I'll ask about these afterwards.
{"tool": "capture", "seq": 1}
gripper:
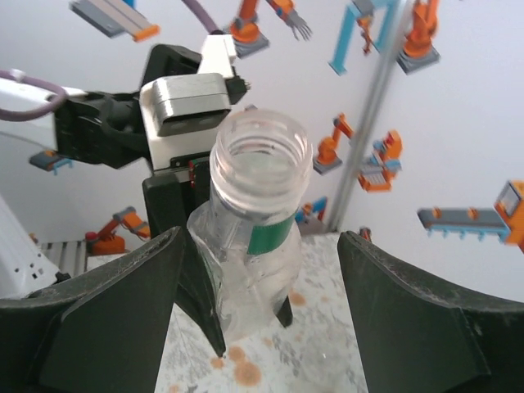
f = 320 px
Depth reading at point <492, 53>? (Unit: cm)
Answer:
63.9
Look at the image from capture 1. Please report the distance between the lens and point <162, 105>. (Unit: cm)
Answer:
17.6
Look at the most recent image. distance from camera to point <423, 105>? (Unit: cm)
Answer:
78.2
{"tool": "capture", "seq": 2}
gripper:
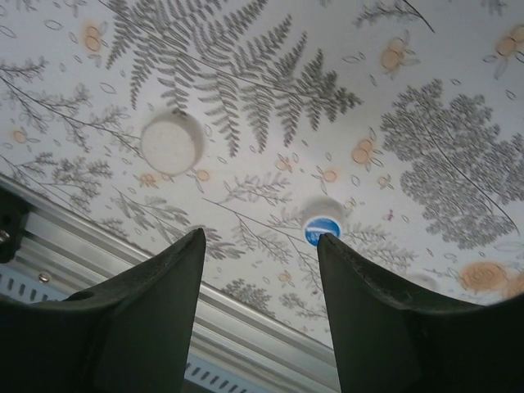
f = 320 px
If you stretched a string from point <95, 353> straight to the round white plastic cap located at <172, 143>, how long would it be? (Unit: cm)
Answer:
16.2
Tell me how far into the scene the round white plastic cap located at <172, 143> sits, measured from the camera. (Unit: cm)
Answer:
20.5
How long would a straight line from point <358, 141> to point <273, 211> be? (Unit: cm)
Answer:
7.7
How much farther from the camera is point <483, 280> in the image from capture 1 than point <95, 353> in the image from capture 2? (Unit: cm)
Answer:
60.9
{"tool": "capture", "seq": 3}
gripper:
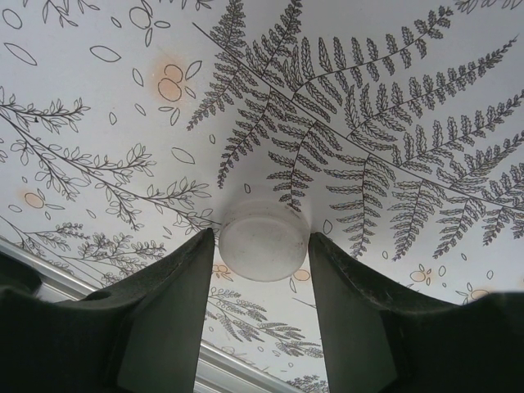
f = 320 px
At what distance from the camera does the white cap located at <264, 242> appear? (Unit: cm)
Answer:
13.6
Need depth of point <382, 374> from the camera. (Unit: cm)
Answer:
6.4
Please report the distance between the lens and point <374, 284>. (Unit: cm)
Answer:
8.4
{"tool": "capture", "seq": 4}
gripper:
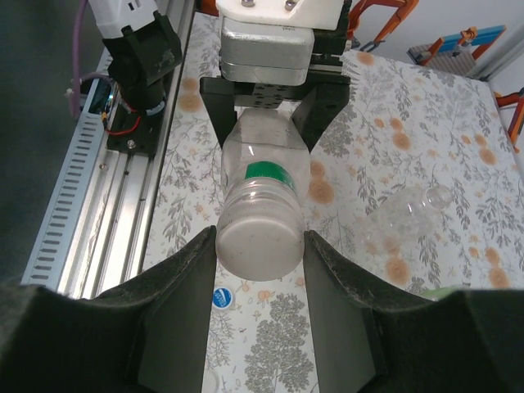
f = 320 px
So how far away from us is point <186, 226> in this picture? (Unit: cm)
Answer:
45.6
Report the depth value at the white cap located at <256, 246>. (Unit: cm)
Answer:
13.7
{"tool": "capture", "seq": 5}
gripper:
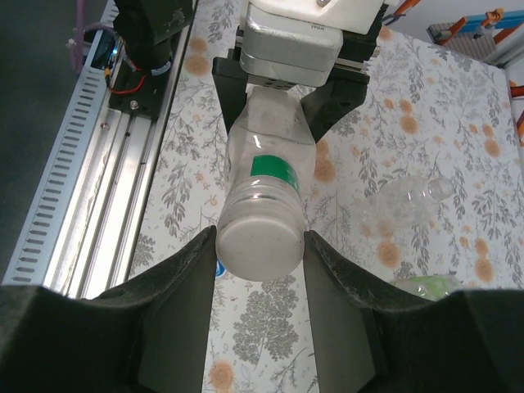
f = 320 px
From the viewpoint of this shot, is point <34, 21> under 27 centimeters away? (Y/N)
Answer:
N
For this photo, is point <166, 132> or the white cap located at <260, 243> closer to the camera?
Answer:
white cap located at <260, 243>
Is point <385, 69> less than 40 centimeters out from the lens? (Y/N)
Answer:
N
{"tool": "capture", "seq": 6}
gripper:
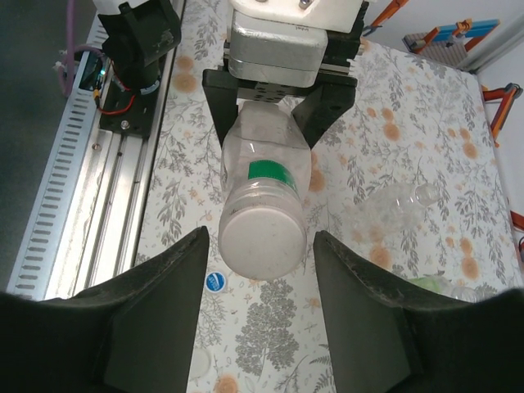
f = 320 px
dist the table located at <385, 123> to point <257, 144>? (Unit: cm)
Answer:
52.4
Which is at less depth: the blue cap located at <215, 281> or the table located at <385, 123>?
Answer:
blue cap
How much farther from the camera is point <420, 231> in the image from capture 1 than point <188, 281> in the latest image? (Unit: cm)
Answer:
69.0
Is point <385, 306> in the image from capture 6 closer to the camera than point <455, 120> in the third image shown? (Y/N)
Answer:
Y
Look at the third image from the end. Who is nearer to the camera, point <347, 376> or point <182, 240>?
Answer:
point <347, 376>
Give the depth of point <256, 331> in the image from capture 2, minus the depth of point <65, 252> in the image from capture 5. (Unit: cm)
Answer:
-9.5
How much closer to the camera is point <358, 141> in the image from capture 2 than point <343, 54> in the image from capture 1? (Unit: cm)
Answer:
59.9
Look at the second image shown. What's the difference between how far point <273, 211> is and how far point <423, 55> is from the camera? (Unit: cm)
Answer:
5.6
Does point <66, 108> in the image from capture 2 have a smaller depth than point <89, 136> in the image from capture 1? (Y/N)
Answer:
Y
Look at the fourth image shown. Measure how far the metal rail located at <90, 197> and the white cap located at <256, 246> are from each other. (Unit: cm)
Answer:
38.5
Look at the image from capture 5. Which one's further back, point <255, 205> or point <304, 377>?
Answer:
point <304, 377>
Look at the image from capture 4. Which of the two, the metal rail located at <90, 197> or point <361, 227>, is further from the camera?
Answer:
point <361, 227>
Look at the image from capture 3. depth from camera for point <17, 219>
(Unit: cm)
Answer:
16.2
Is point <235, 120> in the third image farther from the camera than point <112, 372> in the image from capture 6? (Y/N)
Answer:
Y
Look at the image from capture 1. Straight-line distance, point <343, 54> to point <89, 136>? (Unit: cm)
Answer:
69.9
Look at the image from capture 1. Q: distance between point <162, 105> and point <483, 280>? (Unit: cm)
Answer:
74.8
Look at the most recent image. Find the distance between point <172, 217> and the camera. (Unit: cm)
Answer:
45.4
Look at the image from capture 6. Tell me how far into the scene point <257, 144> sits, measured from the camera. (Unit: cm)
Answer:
19.7
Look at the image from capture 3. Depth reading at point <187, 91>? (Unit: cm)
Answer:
11.7
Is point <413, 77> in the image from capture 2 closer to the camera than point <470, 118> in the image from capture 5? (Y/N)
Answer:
Y
